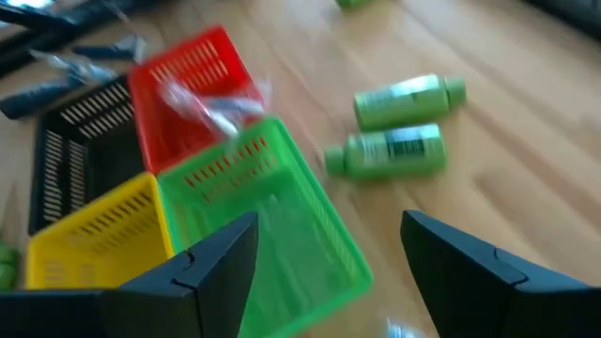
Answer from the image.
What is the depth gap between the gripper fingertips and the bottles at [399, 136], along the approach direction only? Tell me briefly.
Something like 150 millimeters.
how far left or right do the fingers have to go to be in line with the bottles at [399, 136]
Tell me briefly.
Roughly 66 millimeters to the right for the bottles at [399, 136].
